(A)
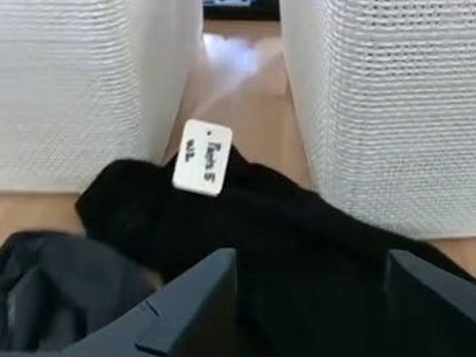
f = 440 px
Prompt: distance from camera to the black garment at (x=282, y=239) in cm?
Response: approximately 29.7 centimetres

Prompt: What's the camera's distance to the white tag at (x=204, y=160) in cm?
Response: approximately 32.1 centimetres

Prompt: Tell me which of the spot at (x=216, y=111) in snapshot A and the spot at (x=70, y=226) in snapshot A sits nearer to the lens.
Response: the spot at (x=70, y=226) in snapshot A

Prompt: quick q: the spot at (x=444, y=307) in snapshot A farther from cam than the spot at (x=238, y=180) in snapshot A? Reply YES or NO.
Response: NO

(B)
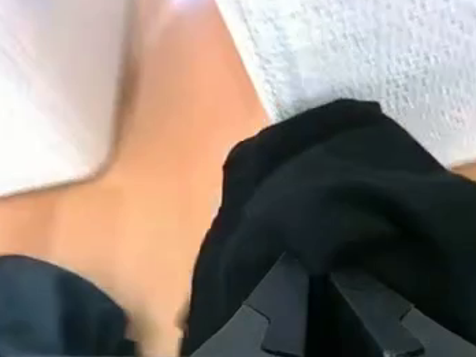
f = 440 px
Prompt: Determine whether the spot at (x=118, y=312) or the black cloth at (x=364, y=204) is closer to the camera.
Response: the black cloth at (x=364, y=204)

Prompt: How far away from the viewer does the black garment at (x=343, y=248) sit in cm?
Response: approximately 9.5 centimetres

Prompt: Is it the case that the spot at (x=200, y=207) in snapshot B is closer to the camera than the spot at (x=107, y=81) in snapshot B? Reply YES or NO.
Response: YES

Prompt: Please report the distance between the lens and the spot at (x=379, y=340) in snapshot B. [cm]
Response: approximately 6.0 centimetres

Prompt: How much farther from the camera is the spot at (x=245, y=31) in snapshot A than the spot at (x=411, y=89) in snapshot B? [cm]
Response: 41.8 centimetres

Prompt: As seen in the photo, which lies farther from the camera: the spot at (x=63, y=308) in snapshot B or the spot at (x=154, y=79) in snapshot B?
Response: the spot at (x=154, y=79) in snapshot B

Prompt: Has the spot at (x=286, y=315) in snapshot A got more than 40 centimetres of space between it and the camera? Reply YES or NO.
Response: NO

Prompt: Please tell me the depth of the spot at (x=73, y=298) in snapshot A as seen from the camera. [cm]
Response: approximately 24.2 centimetres

